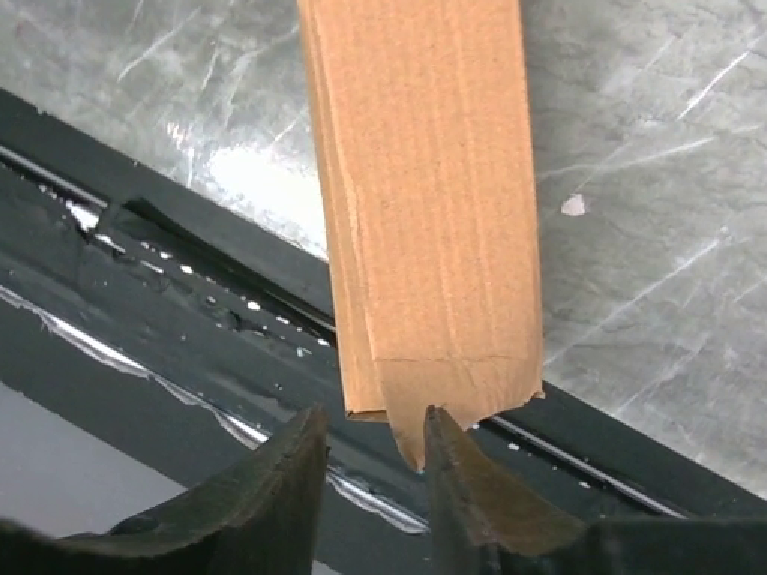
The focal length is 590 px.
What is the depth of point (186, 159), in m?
0.276
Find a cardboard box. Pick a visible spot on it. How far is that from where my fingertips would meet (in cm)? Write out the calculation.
Where the fingertips would meet: pixel (372, 421), depth ≈ 14.9 cm
Cardboard box: pixel (418, 74), depth ≈ 15.4 cm
Forward = object depth - fingertip depth = 15.4 - 14.9 = 0.5 cm
Right of the fingertips ≈ 1.2 cm
Down from the fingertips ≈ -9.0 cm
Distance = √(forward² + right² + down²) = √(0.5² + 1.2² + (-9.0)²) = 9.1 cm
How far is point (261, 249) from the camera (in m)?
0.283
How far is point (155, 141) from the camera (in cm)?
27.7
